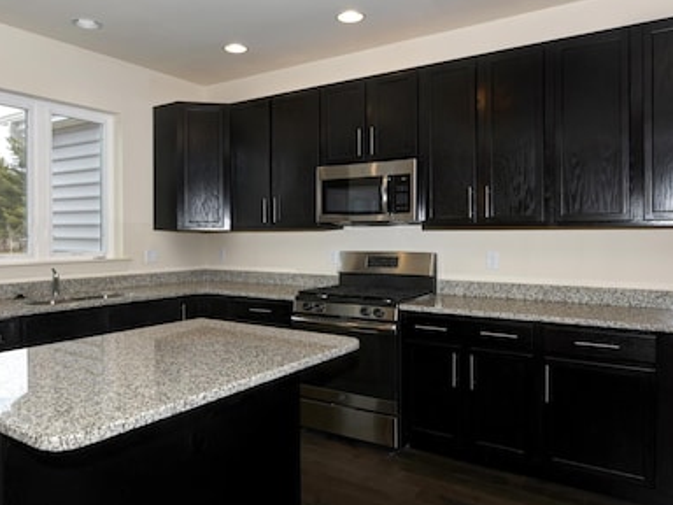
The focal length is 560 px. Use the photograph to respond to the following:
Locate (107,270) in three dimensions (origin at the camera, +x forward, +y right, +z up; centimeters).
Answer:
(429, -180, -15)

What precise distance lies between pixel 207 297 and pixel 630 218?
2.90 metres

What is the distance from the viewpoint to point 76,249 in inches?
165

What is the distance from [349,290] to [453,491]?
1.53 metres

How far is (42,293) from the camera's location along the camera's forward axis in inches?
148

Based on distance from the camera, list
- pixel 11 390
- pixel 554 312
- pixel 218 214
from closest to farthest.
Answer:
1. pixel 11 390
2. pixel 554 312
3. pixel 218 214

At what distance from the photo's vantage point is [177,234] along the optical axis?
16.1ft

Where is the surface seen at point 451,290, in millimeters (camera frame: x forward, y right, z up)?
(3945, 787, -264)

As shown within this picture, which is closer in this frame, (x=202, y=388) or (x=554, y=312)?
(x=202, y=388)

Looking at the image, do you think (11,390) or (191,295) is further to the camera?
(191,295)

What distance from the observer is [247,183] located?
452cm

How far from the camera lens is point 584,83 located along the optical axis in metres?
3.18

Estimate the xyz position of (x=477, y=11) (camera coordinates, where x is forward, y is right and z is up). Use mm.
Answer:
(3565, 866, 1494)

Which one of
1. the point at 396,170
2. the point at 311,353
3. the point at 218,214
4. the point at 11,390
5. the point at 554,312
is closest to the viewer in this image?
the point at 11,390

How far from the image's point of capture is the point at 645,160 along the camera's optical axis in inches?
119

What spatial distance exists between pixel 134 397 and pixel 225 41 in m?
3.19

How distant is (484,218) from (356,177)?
94cm

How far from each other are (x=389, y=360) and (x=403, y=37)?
7.39 feet

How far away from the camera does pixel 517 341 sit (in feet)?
10.2

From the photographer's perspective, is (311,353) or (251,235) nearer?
(311,353)

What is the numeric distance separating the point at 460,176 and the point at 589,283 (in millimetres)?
1007

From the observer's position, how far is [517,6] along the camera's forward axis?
11.5 ft

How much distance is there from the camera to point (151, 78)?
15.3 ft
